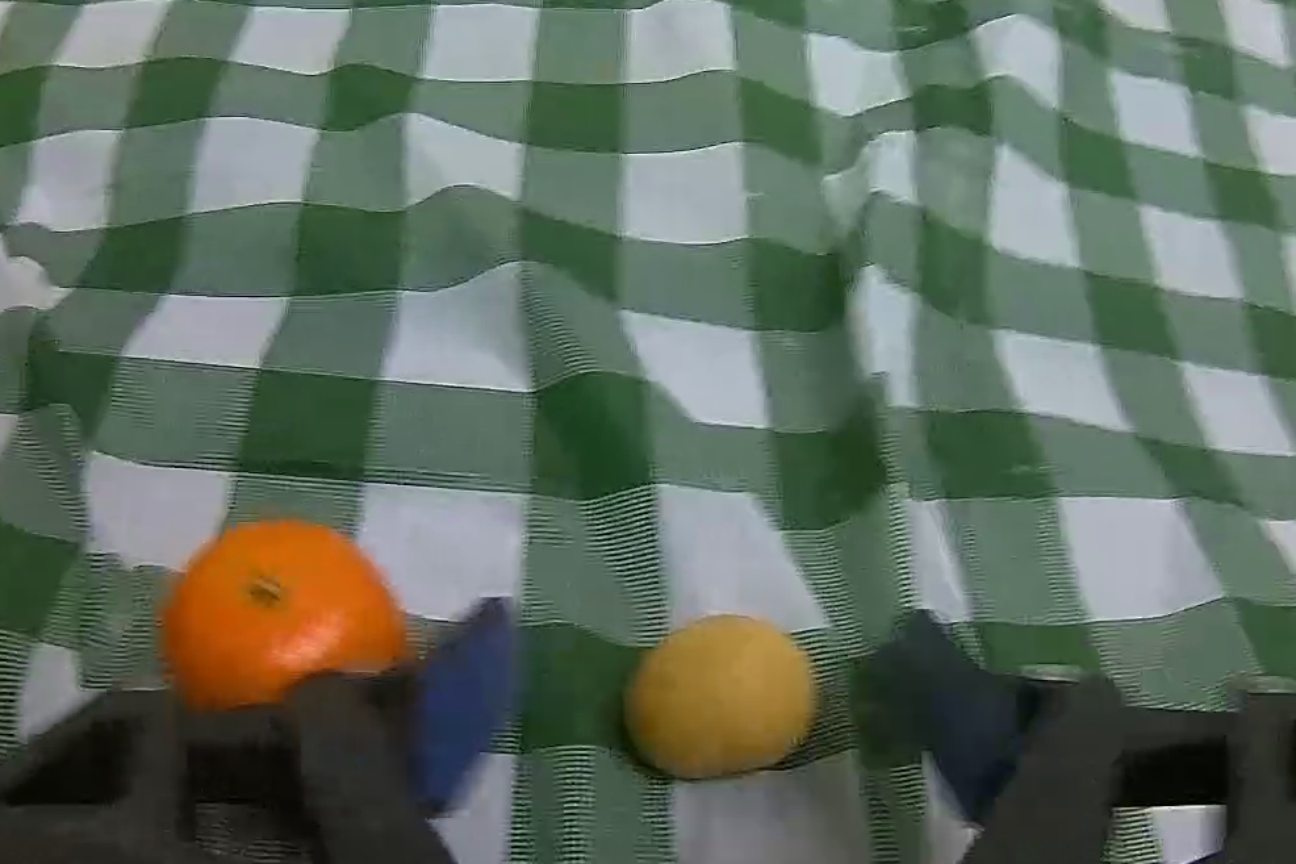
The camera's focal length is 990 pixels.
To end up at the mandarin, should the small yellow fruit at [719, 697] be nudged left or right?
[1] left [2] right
1
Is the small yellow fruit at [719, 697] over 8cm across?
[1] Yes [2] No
2
